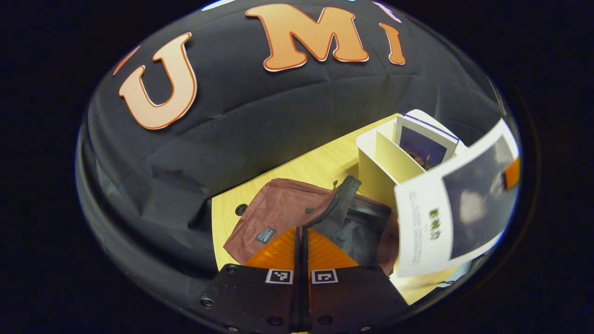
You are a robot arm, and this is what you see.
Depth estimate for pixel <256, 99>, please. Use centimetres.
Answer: 35.5 cm
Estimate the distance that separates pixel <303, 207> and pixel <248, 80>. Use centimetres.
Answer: 40.3 cm
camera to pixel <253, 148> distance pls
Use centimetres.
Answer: 47.2 cm
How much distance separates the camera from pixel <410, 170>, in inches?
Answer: 11.2 in
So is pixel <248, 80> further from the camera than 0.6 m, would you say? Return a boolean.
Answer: False
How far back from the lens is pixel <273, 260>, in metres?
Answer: 0.083 m
